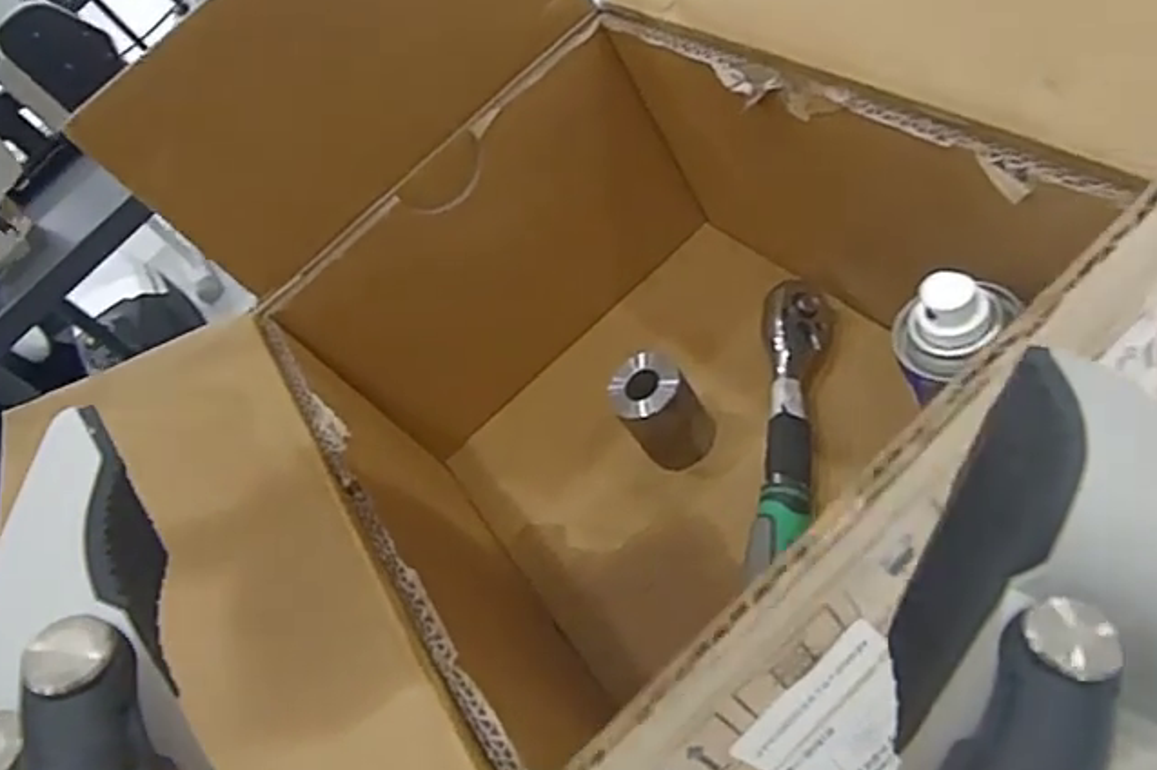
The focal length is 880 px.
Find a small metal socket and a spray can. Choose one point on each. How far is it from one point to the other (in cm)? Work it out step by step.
Small metal socket: at (656, 400), depth ≈ 40.0 cm
Spray can: at (954, 315), depth ≈ 28.8 cm
Difference across the image ≈ 9.9 cm
Depth difference = 40.0 − 28.8 = 11.2 cm
Distance = √(difference across the image² + depth difference²) = √(9.9² + 11.2²) = 14.9 cm
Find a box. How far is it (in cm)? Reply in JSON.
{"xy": [471, 647], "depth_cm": 27.5}
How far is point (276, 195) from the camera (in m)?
0.40
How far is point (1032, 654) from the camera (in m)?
0.07
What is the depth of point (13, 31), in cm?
38.1
